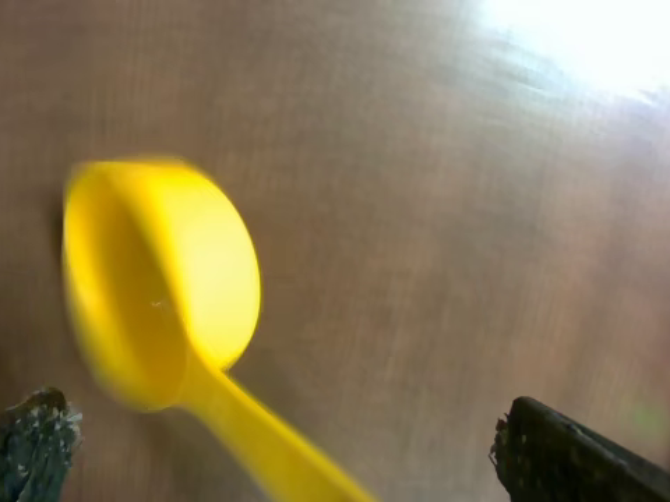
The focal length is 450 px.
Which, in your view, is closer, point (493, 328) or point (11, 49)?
point (11, 49)

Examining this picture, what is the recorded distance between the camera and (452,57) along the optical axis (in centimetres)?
15.0

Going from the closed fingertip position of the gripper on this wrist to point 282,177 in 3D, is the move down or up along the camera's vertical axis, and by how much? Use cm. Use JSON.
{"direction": "up", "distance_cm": 5.9}

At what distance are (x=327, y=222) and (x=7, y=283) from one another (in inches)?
4.48

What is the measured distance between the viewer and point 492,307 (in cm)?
17.0

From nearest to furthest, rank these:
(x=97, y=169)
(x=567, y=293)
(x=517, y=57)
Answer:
(x=97, y=169) → (x=517, y=57) → (x=567, y=293)

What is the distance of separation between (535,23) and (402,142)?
0.056m

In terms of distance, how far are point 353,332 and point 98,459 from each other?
11.0 cm

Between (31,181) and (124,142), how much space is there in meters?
0.035

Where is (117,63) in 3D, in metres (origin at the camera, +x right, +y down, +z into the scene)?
(-0.069, -0.060, 0.137)

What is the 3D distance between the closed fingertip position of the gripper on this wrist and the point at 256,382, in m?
0.075

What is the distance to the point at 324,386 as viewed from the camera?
16.9 centimetres

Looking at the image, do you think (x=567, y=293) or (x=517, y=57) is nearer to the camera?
(x=517, y=57)

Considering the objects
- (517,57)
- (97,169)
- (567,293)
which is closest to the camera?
(97,169)

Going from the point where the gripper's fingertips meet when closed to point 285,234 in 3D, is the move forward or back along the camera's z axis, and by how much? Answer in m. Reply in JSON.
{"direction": "forward", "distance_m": 0.061}

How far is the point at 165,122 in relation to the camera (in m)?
0.143

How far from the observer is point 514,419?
0.317 ft

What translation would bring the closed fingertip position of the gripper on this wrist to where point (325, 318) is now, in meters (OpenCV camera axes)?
(0.006, -0.010, 0.069)

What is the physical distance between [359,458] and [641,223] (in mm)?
134

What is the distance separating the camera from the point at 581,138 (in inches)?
6.32

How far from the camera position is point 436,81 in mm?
151

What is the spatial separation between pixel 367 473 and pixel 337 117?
13.5 centimetres

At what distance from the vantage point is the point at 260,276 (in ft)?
0.515

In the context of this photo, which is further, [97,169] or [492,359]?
[492,359]

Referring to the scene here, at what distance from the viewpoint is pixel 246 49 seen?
14.1cm

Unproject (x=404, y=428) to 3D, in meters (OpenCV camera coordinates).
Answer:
(0.026, 0.068, 0.177)

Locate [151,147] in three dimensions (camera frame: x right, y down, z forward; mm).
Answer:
(-60, -34, 144)
